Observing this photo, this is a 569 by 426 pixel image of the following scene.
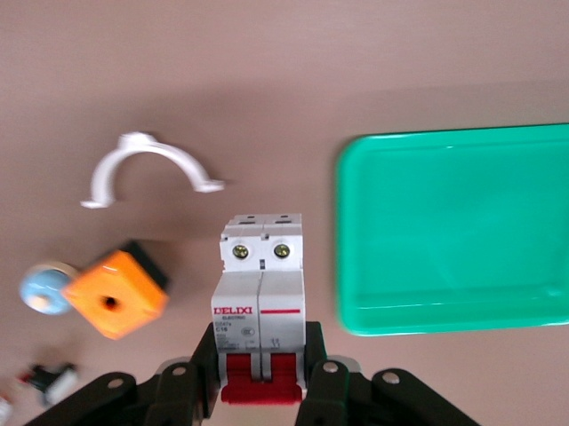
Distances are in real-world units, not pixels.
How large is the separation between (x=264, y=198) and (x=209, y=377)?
0.288 m

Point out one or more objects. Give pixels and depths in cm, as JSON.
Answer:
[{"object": "breaker", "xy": [263, 276], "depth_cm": 14.6}, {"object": "green tray", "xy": [454, 230], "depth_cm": 42.3}, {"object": "red switch", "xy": [260, 377], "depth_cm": 13.8}]

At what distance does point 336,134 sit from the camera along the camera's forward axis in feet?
1.228

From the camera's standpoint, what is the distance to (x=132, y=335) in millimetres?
481

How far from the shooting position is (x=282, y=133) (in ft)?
1.223

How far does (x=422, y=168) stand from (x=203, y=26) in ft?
0.905

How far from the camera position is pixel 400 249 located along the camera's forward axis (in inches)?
17.05

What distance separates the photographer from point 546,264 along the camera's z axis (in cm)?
44.6

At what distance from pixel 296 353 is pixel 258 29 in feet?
1.010

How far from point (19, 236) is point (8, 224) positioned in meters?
0.017

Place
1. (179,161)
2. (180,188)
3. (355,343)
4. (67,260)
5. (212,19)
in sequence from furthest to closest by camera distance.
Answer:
(355,343) → (67,260) → (180,188) → (179,161) → (212,19)

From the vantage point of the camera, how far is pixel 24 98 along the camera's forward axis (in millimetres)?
352

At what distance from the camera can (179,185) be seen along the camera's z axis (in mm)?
394

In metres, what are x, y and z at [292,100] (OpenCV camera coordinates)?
(0.006, -0.119, 0.359)

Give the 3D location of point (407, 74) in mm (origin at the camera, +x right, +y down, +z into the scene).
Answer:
(124, -144, 351)

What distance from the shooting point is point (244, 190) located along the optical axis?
39.8 centimetres

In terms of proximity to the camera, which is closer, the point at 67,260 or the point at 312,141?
the point at 312,141

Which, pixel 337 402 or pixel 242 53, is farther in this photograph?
pixel 242 53
